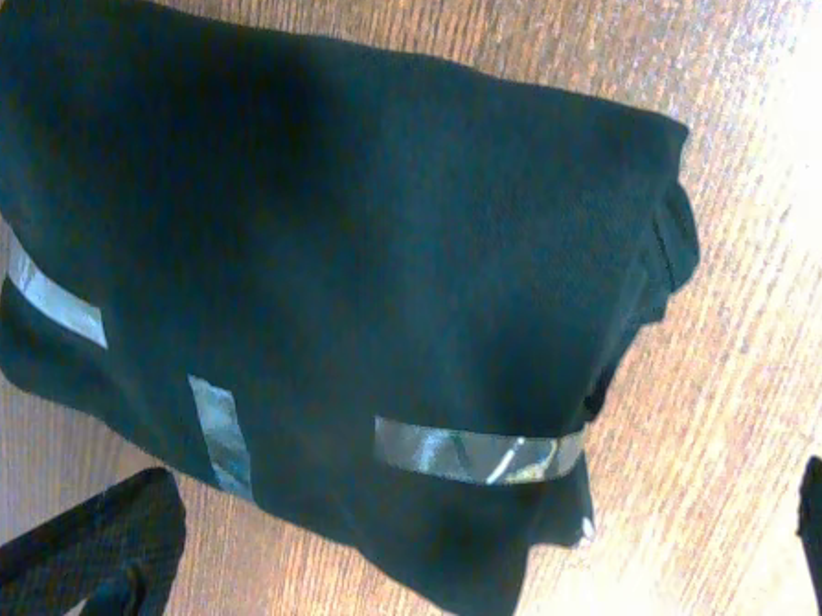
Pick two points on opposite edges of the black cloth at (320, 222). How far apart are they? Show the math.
Physical size ~ 11.4 cm
Edge pixels: (253, 493), (365, 47)
Size in pixels = sqrt((365 - 253)**2 + (493 - 47)**2) = 460 px
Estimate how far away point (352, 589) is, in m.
0.22
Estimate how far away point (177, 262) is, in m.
0.14
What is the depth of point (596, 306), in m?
0.12
